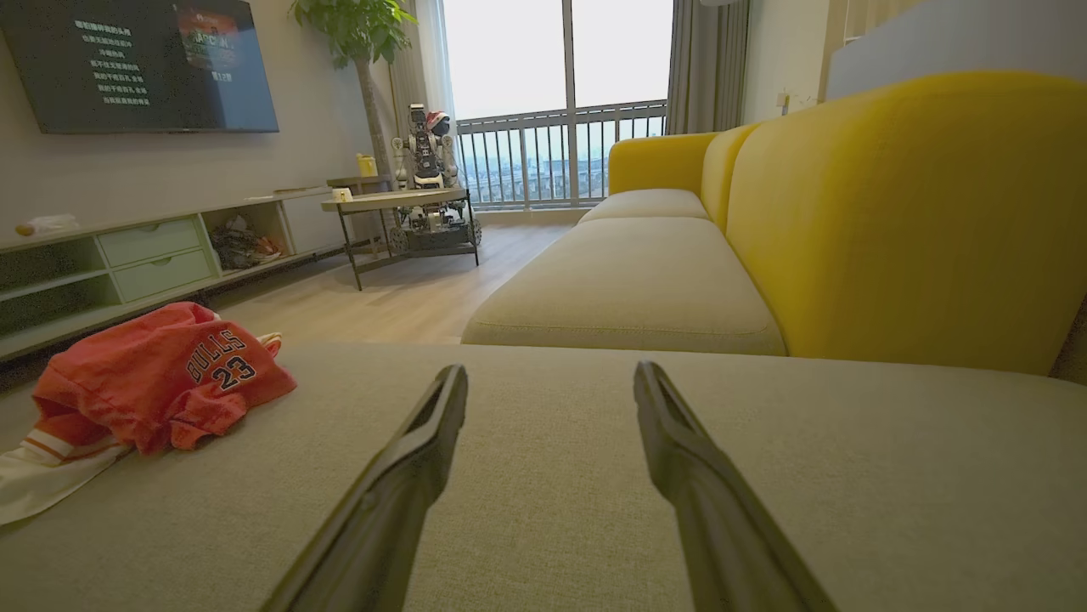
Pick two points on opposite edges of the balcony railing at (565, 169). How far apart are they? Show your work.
Real size ≈ 85.7 cm
Endpoints: (560, 111), (569, 206)
Size in pixels = sqrt((569 - 560)^2 + (206 - 111)^2) = 95 px
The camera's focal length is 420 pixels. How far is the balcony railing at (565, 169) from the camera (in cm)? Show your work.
Depth = focal length * real size / size in pixels = 420 * 85.7 / 95 = 378.9 cm
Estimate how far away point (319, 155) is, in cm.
307.5
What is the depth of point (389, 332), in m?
1.706
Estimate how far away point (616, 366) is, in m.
0.474
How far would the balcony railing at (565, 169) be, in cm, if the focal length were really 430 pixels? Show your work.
Depth = focal length * real size / size in pixels = 430 * 85.7 / 95 = 387.9 cm
